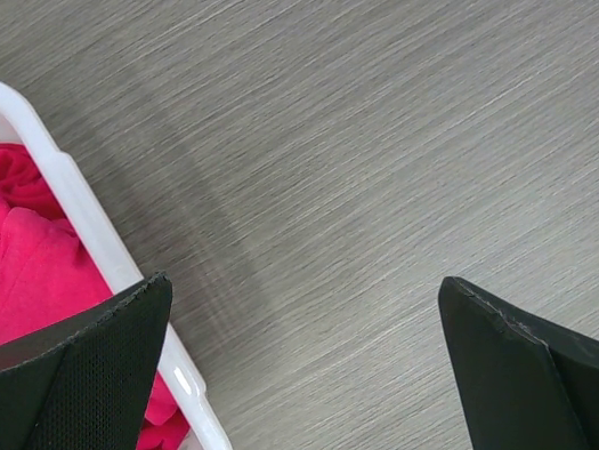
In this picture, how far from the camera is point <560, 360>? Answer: Roughly 3.0 in
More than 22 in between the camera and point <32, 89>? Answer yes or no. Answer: No
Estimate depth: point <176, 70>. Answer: Roughly 13.0 in
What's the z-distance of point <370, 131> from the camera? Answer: Roughly 12.7 in
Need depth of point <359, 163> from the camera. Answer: Roughly 12.8 in
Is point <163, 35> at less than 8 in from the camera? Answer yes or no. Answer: No
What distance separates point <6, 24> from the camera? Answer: Roughly 13.2 in
